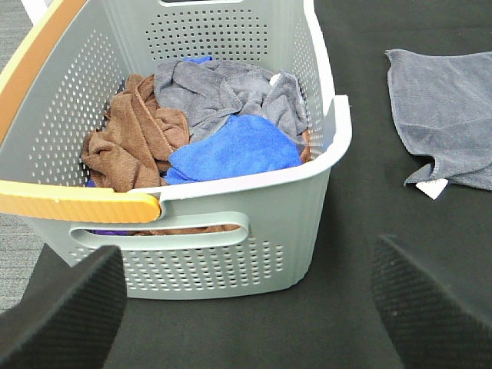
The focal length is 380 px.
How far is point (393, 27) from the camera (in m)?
0.674
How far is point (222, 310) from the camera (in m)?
0.360
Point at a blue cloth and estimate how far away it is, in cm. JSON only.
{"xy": [248, 146], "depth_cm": 41.2}
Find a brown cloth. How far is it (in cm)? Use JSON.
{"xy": [125, 155], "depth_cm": 40.0}
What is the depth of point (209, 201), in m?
0.229
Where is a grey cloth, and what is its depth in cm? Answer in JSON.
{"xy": [212, 90], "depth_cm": 48.5}
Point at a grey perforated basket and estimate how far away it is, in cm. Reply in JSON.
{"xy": [115, 38], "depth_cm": 50.5}
